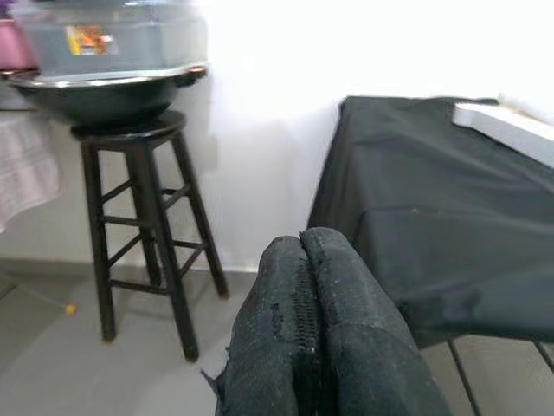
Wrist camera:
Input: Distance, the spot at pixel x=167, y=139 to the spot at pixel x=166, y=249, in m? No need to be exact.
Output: 0.27 metres
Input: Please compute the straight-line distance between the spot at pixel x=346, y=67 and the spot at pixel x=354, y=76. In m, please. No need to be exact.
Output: 0.03 metres
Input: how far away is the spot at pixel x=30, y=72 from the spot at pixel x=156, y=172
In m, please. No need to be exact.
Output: 0.34 metres
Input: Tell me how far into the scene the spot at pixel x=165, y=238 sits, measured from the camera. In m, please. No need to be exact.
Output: 0.86 metres
